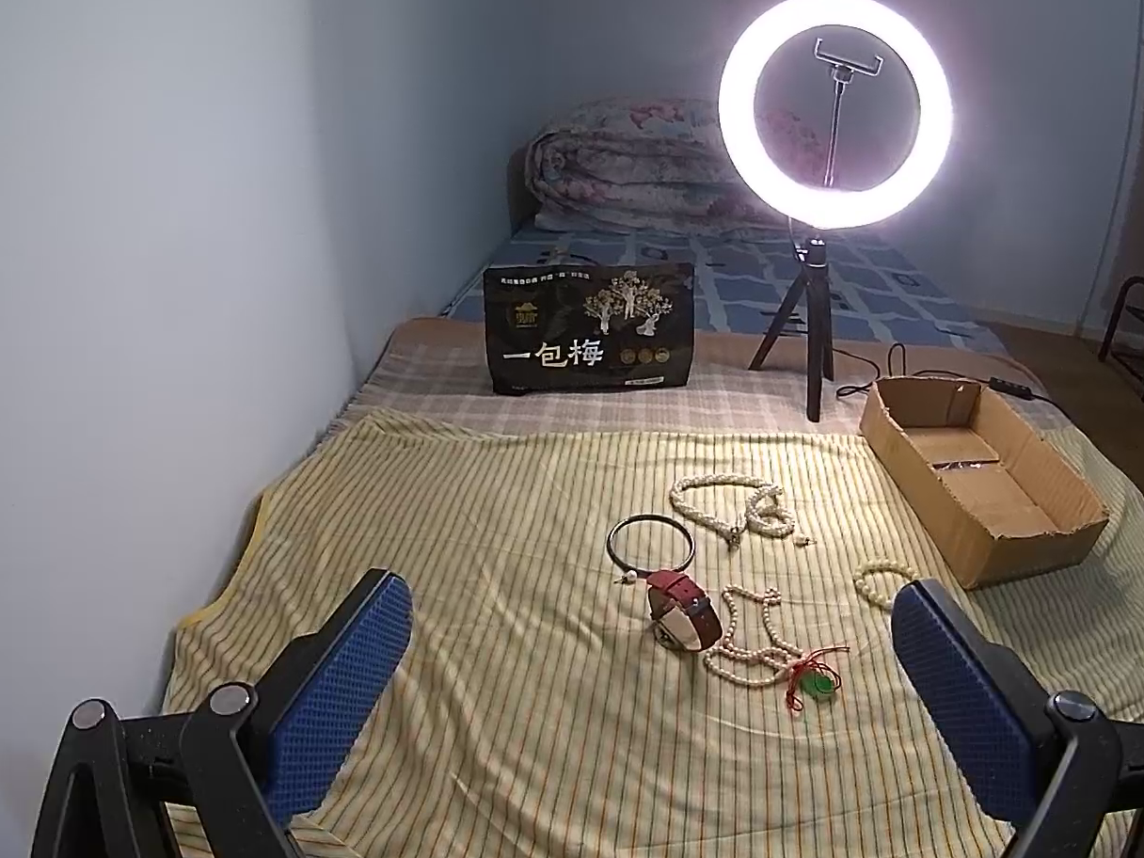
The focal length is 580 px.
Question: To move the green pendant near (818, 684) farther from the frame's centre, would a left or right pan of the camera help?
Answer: Left.

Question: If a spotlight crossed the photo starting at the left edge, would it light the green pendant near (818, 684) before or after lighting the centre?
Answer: After.

